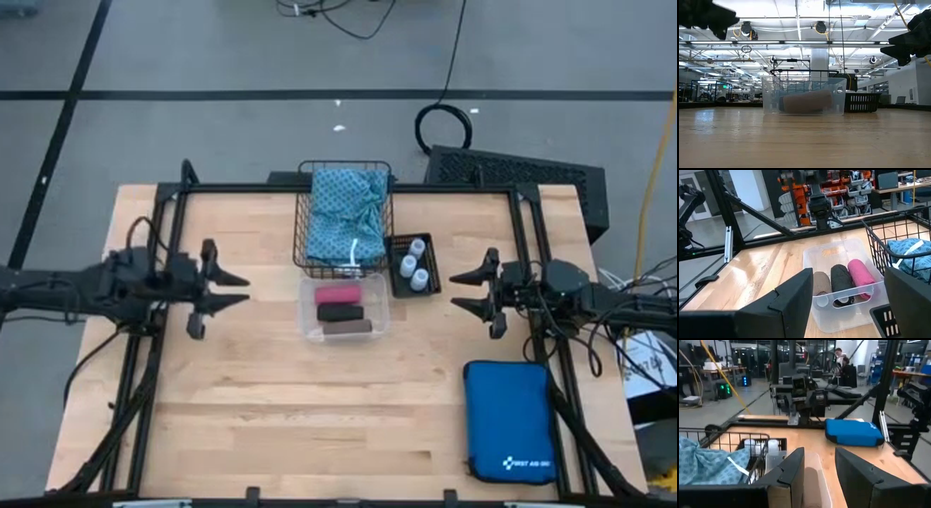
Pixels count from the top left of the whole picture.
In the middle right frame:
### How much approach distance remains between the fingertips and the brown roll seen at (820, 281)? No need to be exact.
0.21 metres ahead.

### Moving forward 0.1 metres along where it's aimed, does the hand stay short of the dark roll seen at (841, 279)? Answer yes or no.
Yes

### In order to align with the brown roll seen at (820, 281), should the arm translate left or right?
Confirmed: left.

